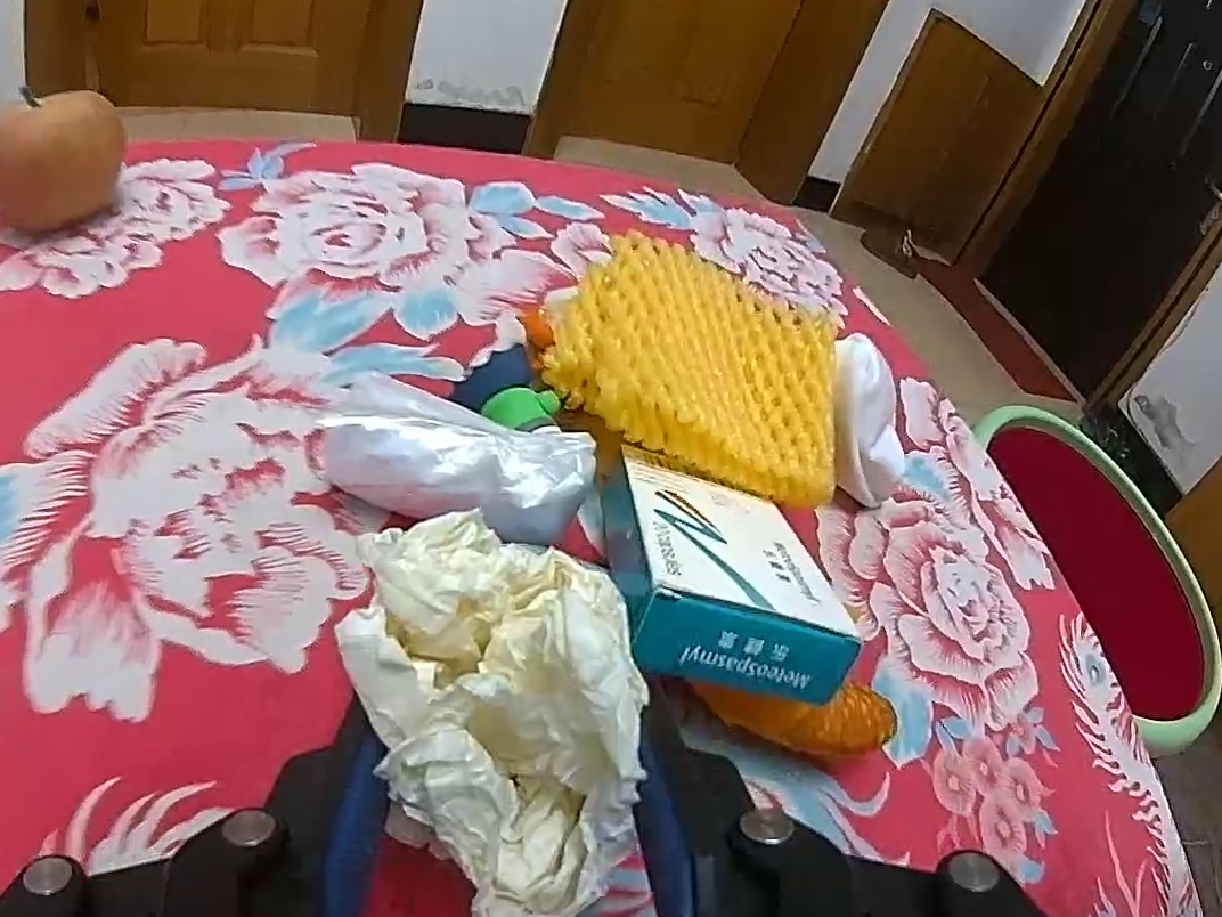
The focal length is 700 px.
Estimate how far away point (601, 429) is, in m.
0.197
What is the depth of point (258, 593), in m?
0.168
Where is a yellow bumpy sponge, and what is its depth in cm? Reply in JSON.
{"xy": [707, 370], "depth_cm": 19.8}
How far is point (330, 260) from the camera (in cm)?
26.9
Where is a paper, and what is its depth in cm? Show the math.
Pixel: (498, 684)
Opposite edges: (383, 758), (643, 681)
Size in pixels = √((643 - 383)² + (758 - 681)²) = 271 px
Physical size ≈ 3.9 cm
Distance = focal length × physical size / size in pixels = 700 × 3.9 / 271 = 10.1 cm
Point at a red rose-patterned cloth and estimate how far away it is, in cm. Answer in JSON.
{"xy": [29, 576], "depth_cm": 15.1}
